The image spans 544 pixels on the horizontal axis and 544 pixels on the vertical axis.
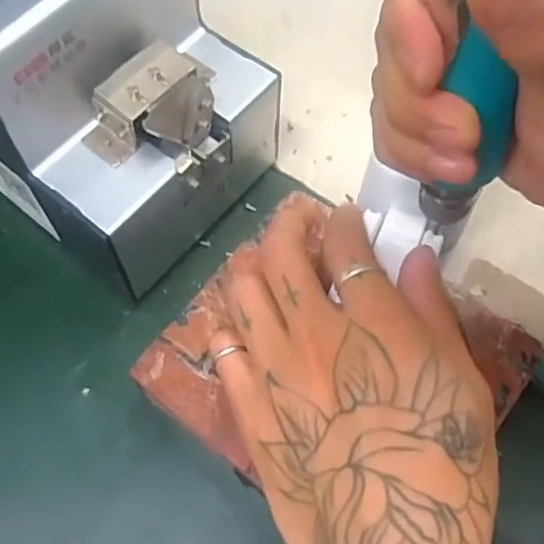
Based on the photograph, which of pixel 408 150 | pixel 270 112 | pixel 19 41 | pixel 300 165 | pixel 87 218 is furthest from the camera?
pixel 300 165

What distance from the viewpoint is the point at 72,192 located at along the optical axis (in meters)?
0.286

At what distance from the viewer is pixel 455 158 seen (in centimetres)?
21.4

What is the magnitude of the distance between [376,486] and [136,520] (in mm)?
138

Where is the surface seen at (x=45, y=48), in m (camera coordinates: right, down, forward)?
(-0.095, -0.093, 0.255)

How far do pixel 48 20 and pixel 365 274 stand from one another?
165 mm

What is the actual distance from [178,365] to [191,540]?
0.082m

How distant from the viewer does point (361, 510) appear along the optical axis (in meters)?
0.219

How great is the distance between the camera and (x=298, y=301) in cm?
24.8

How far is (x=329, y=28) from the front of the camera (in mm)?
438

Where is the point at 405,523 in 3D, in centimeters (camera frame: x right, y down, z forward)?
(4.4, 8.3, 21.5)

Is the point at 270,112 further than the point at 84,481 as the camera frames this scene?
Yes

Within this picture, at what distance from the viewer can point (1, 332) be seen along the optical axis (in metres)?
0.339

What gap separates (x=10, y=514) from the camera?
0.303 metres

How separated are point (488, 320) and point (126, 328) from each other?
0.182 m

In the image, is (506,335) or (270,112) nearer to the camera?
(506,335)

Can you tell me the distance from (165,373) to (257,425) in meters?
0.062

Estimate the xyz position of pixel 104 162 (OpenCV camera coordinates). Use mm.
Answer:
(-79, -52, 293)

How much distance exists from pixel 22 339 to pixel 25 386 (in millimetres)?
27

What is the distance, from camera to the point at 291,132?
15.52 inches

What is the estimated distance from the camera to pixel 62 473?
0.310 meters

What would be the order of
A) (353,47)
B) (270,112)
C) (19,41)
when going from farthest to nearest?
(353,47)
(270,112)
(19,41)

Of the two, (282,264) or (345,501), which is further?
(282,264)
